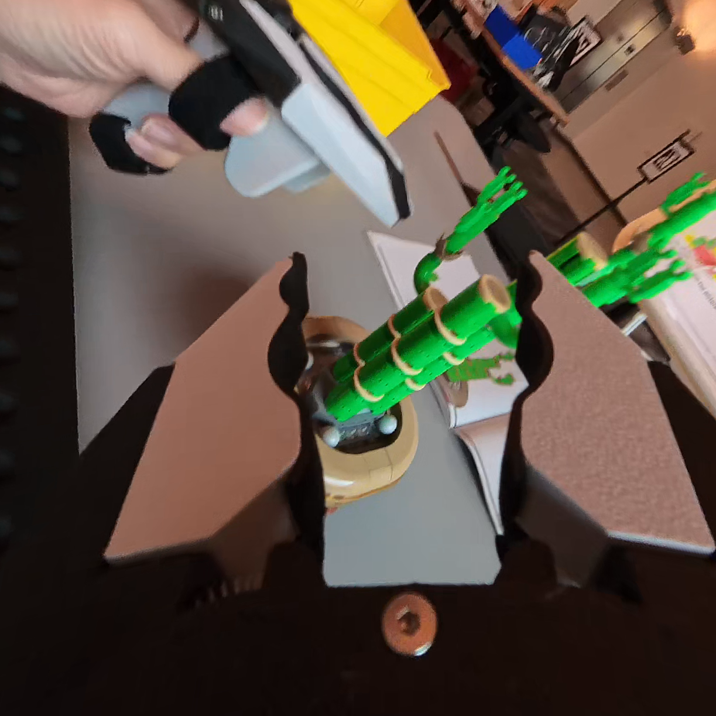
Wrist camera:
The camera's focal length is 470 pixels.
From this vantage point, how far off is the stalks at (x=421, y=341)? Round it. Answer in a sentence. -> The depth is 19 cm.
Estimate the camera's range to point (x=434, y=535). Round it. Tell me briefly. -> Estimated at 31 cm.
Estimate depth: point (x=476, y=42). Round it. Answer in a sentence. -> The depth is 211 cm.
Compare point (x=593, y=619) with point (x=29, y=516): which one is closer to the camera? Answer in a sentence. -> Point (x=593, y=619) is nearer the lens.
I want to know how far point (x=136, y=229) is from the camera. Round it. Tell me briefly. -> 28 cm, roughly.
Taking depth into account, what's the distance between the stalks at (x=421, y=341) and point (x=278, y=102)? Round it. Tell me briefly. -> 11 cm
Between point (x=29, y=516) and point (x=471, y=37), how far is it? Round it. Tell me briefly. -> ~268 cm
Who's closer to the camera, point (x=471, y=37) or point (x=278, y=102)? Tell me briefly. -> Closer: point (x=278, y=102)
